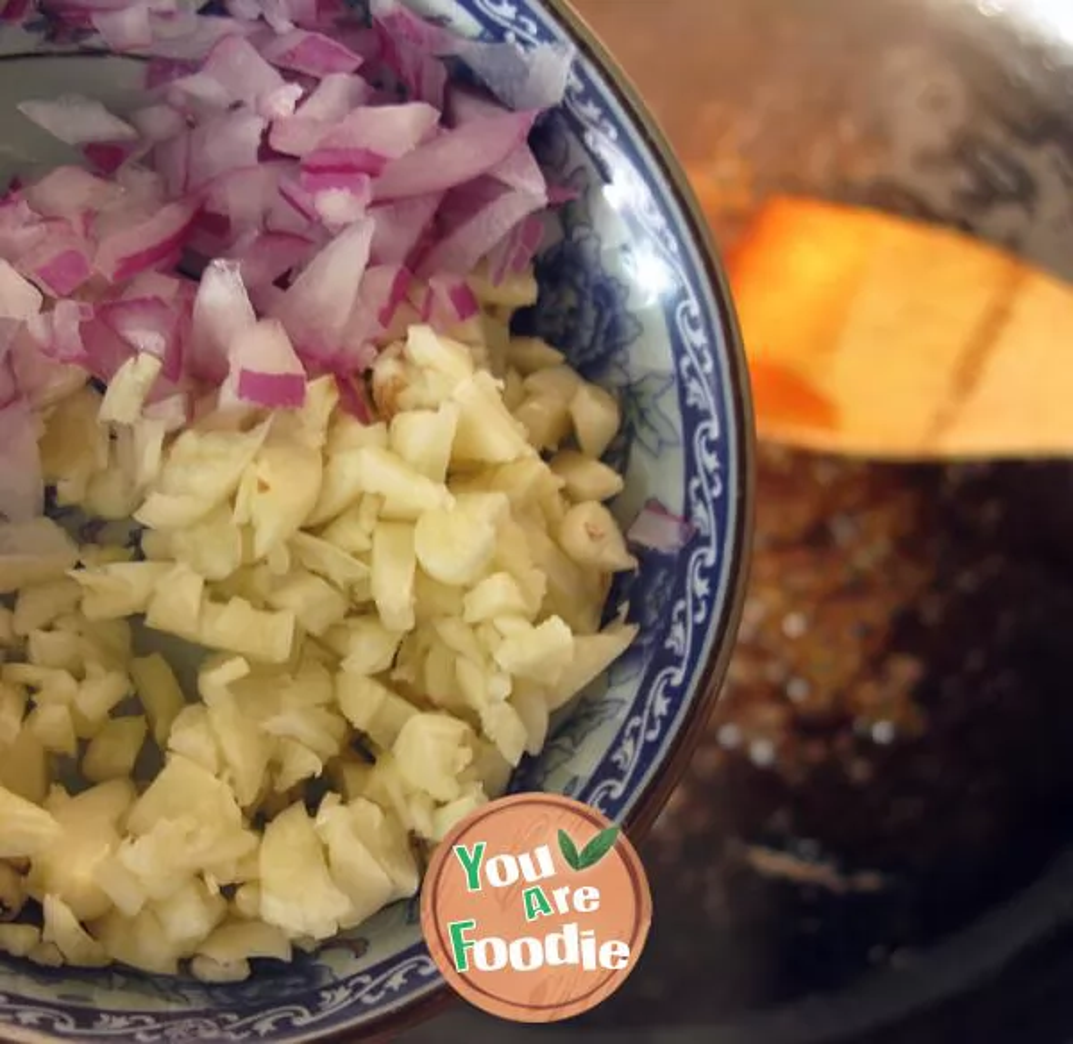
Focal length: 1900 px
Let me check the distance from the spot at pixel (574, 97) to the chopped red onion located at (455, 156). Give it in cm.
1.6 cm

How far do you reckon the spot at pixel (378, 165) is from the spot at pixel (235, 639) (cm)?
5.7 cm

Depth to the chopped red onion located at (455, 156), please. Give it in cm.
22.2 cm

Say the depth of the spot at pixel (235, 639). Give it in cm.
20.9 cm

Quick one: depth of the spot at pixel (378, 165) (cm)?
22.0 cm

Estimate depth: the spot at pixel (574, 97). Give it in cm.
22.2 cm

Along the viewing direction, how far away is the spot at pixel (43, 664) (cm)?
21.2 cm

